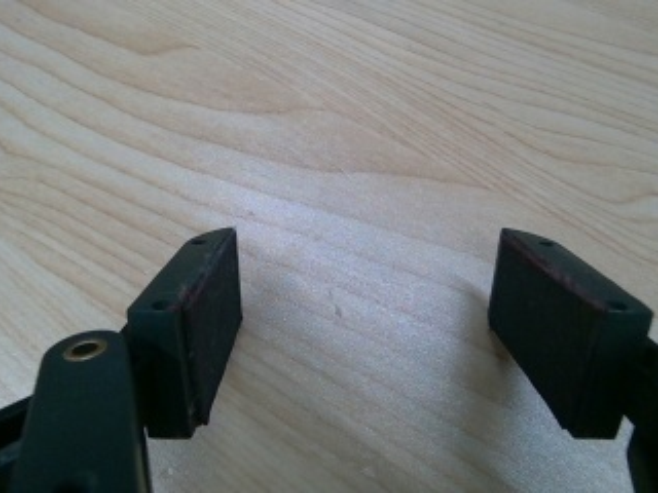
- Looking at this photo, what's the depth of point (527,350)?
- 85 millimeters
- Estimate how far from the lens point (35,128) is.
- 140 millimeters
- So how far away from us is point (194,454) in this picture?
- 99 millimeters
